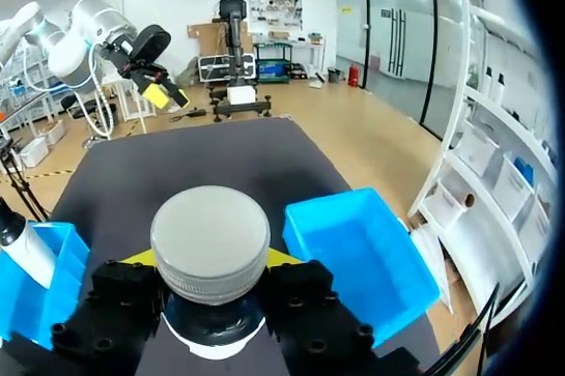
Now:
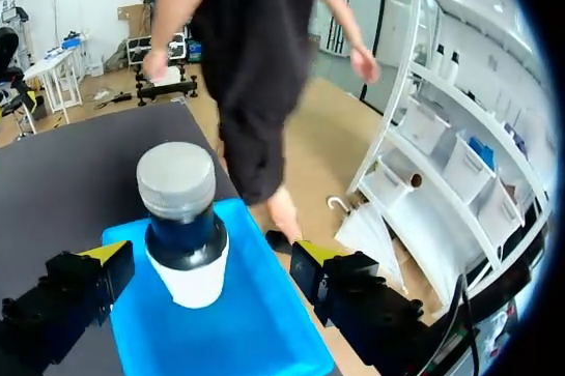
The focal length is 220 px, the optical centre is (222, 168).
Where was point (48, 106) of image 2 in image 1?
[120, 114]
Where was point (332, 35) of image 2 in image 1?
[392, 58]
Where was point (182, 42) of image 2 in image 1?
[253, 63]
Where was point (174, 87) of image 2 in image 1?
[249, 106]
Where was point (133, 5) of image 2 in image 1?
[202, 24]
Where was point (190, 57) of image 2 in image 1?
[260, 77]
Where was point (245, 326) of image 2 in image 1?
[372, 284]
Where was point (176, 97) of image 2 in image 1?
[251, 116]
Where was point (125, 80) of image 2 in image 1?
[198, 96]
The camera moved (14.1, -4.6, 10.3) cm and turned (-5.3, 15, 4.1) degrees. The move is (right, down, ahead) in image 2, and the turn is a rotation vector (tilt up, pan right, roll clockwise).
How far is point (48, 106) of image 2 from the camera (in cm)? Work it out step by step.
In image 1: (120, 114)
Lens distortion: too large to triangulate
Depth ≈ 213.5 cm
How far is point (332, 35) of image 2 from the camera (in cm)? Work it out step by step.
In image 1: (392, 58)
Lens distortion: too large to triangulate
Depth ≈ 277.0 cm
